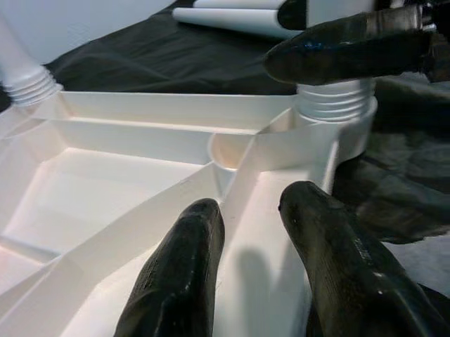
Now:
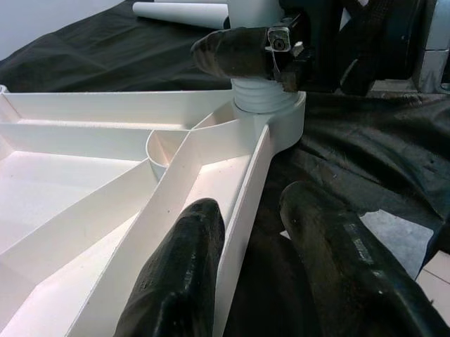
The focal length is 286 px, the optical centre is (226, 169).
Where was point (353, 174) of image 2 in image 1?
[424, 189]
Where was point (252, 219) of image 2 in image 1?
hidden
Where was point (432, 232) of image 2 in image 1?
out of view
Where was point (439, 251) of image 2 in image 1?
out of view
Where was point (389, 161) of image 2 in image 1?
out of view
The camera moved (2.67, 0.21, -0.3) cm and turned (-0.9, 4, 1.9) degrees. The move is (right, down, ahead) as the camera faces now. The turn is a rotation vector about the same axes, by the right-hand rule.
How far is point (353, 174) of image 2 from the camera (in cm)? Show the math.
Same point in image 1: (424, 189)
Lens distortion: small
Corrected for the turn = (424, 189) rotated by (0.9, -4, -1.9) degrees = (396, 178)
Shift in x = 396 - 353 = 43 px
Pixels from centre = 396 - 226 = 170 px
Depth = (focal length * move right - pixels from centre * move ahead) / shift = (286 * 2.67 - 170 * (-0.3)) / 43 = (763.62 - (-51)) / 43 = 814.62 / 43 = 18.9 cm
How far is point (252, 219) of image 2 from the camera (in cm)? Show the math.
Same point in image 1: hidden, so can't triangulate
Depth: about 15.6 cm
